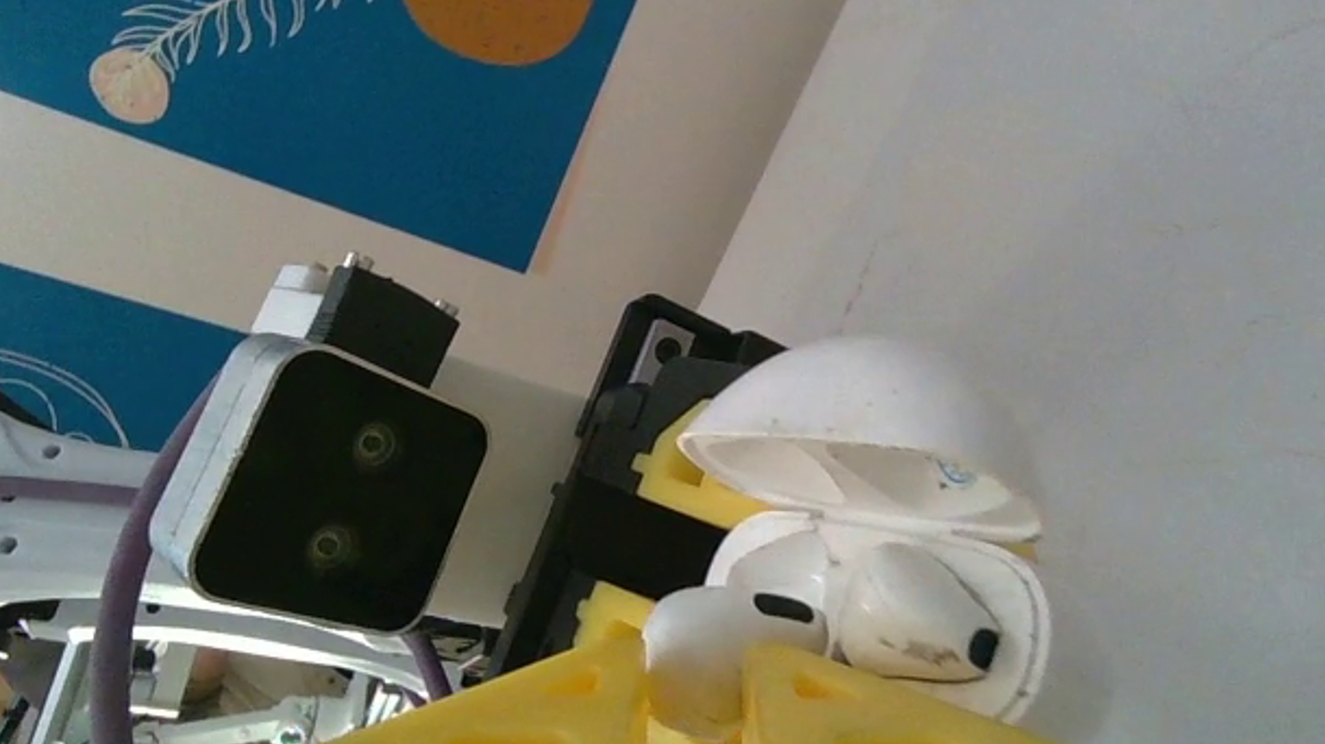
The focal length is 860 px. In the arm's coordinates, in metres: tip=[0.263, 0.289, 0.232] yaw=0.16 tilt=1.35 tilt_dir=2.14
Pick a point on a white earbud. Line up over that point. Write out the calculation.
White earbud: at (701, 631)
Going straight down, the gripper lands at: (697, 677)
Offset right in the picture ≈ 0.006 m
Offset up in the picture ≈ 0.002 m
Picture right, in the arm's axes = (cos(yaw), sin(yaw)) = (cos(0.16), sin(0.16)) = (0.987, 0.159)
Picture up, in the arm's axes = (-sin(yaw), cos(yaw)) = (-0.159, 0.987)
Move = offset right × picture right + offset up × picture up = 0.006 × (0.987, 0.159) + 0.002 × (-0.159, 0.987) = (0.006, 0.003) m
New position = tip + move = (0.263, 0.289) + (0.006, 0.003) = (0.269, 0.292) m
Distance to move = √(0.006² + 0.003²) = 0.007 m
Lined up already (within 0.02 m)? 0.007 < 0.02, so yes
